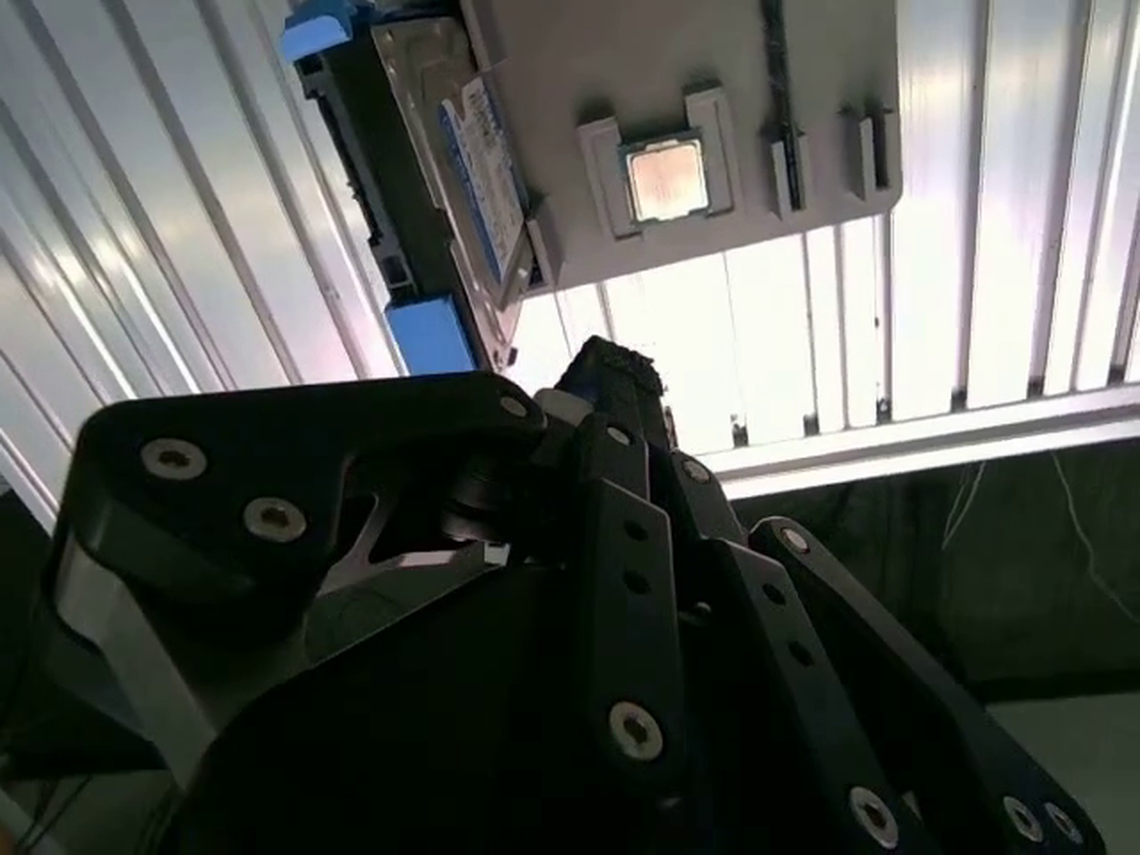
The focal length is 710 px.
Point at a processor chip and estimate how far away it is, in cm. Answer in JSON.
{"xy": [667, 168], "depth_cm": 31.0}
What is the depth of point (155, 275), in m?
0.370
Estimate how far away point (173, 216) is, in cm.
35.2
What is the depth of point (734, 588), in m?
0.096
